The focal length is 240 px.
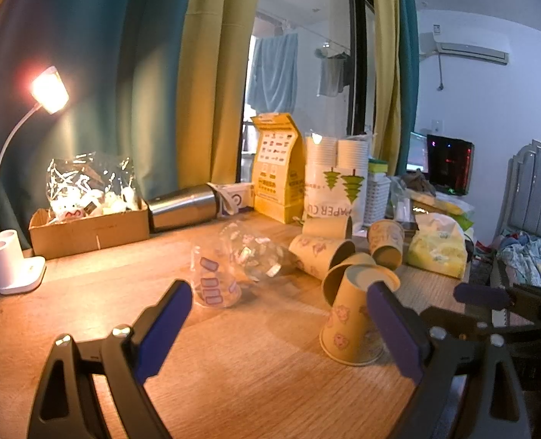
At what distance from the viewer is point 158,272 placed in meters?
0.325

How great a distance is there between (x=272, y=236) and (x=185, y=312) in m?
0.388

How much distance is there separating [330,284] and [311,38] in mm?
1948

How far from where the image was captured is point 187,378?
162mm

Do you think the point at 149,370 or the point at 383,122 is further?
the point at 383,122

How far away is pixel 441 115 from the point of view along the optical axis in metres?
1.597

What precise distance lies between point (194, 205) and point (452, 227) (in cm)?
52.7

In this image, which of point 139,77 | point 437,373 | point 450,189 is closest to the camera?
point 437,373

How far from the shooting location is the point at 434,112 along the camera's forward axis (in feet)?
5.405

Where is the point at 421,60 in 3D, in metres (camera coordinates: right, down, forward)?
(1.503, -1.620, 1.590)

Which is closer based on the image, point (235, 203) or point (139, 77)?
point (139, 77)

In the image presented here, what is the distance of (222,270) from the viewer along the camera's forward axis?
0.261 m

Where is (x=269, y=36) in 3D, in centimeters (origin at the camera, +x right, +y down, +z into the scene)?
(-1.8, -146.1, 147.0)

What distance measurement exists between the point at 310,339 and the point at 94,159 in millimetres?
509

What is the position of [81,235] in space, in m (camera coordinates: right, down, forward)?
(-0.345, 0.029, 0.326)

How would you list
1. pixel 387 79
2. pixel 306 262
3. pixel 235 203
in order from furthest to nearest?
pixel 387 79 > pixel 235 203 > pixel 306 262

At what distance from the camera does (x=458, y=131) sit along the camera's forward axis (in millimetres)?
1500

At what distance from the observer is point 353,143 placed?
17.95 inches

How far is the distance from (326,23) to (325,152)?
1.595m

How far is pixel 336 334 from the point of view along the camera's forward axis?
0.193 meters

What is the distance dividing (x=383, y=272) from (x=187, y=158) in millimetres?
469

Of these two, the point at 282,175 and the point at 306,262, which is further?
the point at 282,175

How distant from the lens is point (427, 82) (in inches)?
64.11
